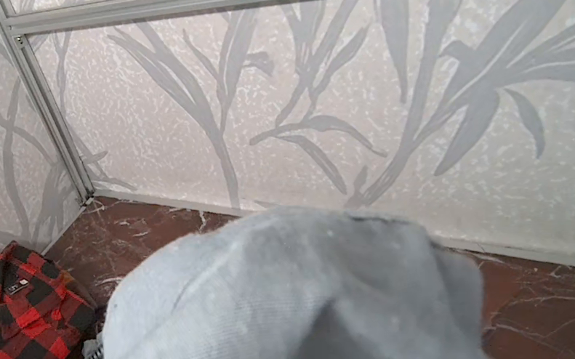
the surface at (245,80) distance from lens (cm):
78.8
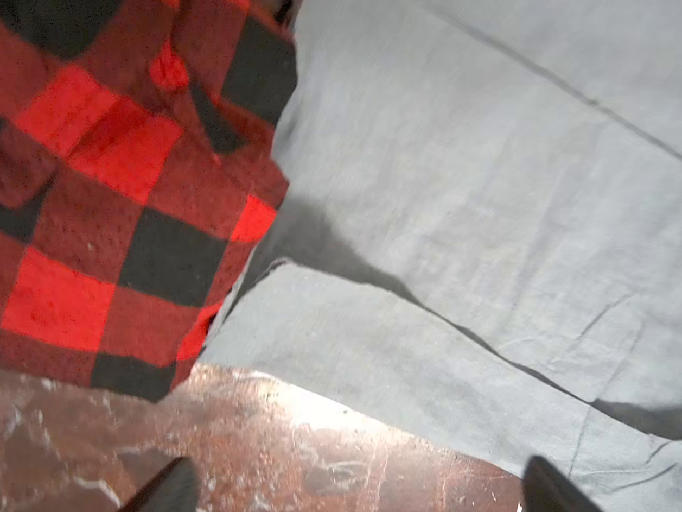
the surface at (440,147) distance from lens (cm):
23.8
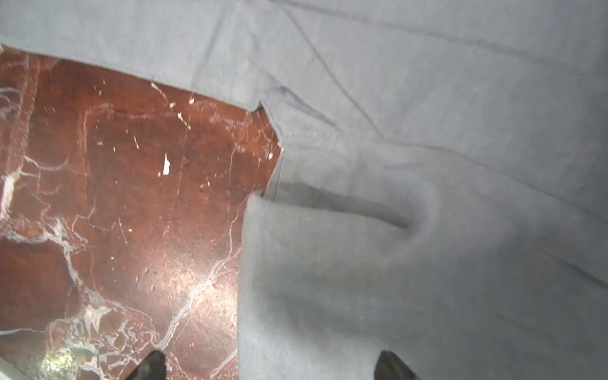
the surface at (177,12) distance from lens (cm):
18.1
